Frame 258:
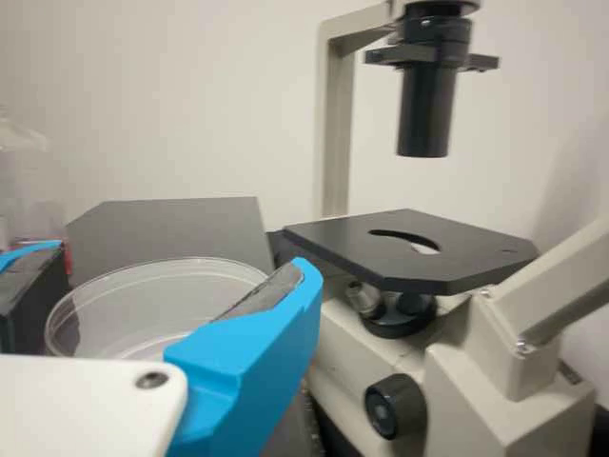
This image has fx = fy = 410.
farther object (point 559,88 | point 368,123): Point 368,123
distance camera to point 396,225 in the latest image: 43 cm
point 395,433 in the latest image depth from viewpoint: 31 cm
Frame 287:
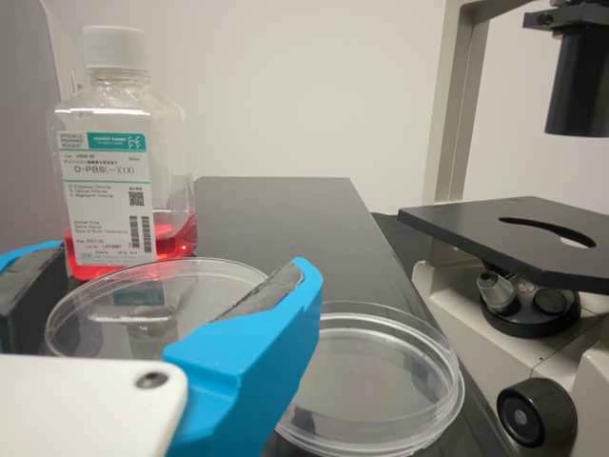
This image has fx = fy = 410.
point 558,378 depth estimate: 30 cm
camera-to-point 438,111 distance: 44 cm
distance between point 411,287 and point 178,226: 17 cm
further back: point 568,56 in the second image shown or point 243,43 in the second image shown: Point 243,43 in the second image shown
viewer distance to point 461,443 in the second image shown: 16 cm
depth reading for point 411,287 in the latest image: 29 cm
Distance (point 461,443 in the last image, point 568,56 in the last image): 28 cm
